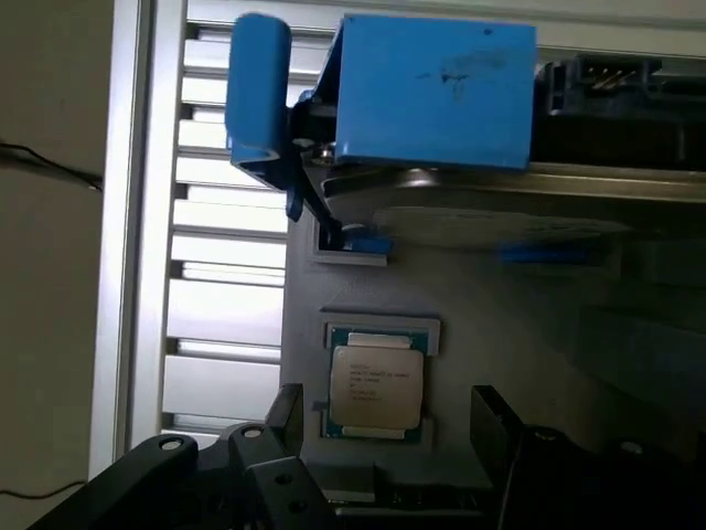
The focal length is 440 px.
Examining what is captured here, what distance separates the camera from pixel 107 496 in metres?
0.076

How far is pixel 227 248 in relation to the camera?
21.6 cm

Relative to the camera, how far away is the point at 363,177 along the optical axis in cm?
7.1

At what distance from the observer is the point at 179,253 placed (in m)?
0.217

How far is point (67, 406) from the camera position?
1036 mm

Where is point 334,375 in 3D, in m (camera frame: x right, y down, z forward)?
(-0.008, 0.048, 0.195)

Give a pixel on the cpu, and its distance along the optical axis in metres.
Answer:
(378, 388), 0.195 metres

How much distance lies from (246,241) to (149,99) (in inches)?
3.37

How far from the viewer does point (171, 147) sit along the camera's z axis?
0.701ft

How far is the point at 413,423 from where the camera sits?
195 mm

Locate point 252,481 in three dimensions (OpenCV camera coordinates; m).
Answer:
(-0.019, 0.040, 0.082)

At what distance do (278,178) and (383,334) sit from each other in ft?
0.451

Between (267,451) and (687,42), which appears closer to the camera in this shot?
(267,451)

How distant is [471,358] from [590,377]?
5.8 cm

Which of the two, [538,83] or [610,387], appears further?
[610,387]

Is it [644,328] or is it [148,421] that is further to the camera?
[148,421]

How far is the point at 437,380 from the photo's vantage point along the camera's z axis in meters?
0.208

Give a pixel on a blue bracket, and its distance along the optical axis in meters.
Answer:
(436, 88), 0.055 meters
